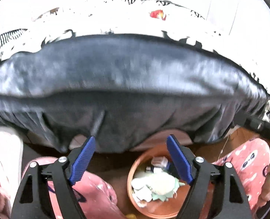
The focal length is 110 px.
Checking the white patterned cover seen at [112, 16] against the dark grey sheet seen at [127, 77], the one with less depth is the dark grey sheet.
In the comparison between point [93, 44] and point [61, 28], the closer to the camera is point [93, 44].
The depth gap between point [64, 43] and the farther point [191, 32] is 8.1cm.
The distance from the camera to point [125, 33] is 14.0cm.
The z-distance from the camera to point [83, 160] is 8.0cm.
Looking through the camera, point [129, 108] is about 16.1cm away.
